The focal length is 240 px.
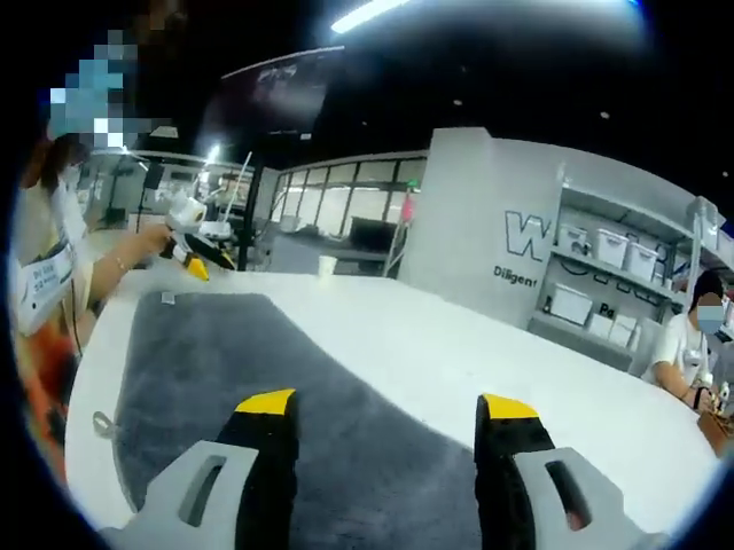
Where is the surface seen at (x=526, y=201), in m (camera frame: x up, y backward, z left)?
(0.928, -2.198, -1.604)

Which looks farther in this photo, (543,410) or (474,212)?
(474,212)

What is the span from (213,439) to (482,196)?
2.932 m

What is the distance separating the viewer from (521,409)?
3.22 inches

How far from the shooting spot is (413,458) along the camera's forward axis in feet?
0.650

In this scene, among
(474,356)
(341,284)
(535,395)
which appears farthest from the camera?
(341,284)

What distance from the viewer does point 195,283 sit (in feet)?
1.656

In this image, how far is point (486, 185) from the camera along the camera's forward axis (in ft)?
8.031

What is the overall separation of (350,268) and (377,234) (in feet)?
4.088

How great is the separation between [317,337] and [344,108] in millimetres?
3370

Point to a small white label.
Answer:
(169, 297)

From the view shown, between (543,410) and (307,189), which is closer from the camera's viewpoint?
(543,410)

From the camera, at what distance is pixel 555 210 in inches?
60.29

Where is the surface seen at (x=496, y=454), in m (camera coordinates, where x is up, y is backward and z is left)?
(-0.055, -0.059, -0.038)

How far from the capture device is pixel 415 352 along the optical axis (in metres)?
0.481

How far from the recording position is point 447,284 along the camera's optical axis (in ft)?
9.136

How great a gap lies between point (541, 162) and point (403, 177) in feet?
7.604

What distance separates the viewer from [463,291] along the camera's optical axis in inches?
105.80
